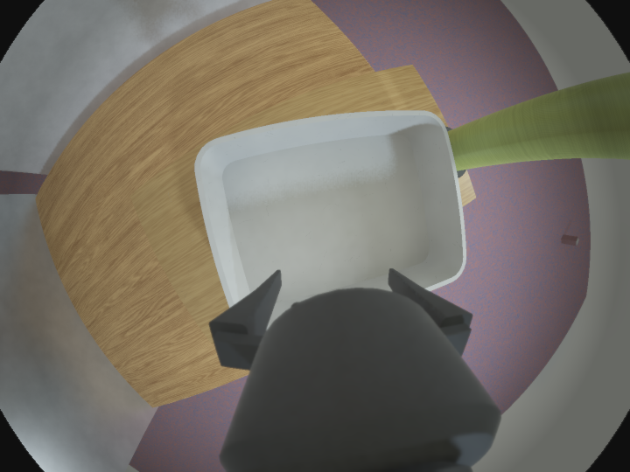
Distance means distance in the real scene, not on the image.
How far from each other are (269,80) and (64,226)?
1.579 feet

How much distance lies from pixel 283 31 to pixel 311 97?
0.15 meters

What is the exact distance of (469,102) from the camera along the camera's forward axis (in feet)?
3.97

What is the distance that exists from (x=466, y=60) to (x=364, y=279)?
216.0cm

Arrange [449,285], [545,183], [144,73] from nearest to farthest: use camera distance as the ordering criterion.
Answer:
1. [144,73]
2. [449,285]
3. [545,183]

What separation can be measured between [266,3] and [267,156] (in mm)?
325

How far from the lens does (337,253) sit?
308 millimetres

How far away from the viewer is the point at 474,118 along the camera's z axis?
1.23 metres

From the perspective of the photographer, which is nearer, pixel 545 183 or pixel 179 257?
pixel 179 257

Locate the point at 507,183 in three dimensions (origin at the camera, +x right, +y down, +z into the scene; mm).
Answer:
(1601, -432, 1333)

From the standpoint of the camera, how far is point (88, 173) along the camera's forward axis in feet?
0.79

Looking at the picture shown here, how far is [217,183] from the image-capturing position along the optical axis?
251 millimetres

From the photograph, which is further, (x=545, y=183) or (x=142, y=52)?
(x=545, y=183)

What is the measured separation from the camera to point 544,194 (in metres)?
1.44

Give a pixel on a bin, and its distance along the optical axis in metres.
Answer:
[332,204], 0.300 metres

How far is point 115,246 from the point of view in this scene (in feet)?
0.87

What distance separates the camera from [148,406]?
0.29 m

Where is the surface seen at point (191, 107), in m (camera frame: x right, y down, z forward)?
(-0.185, -0.191, 0.260)
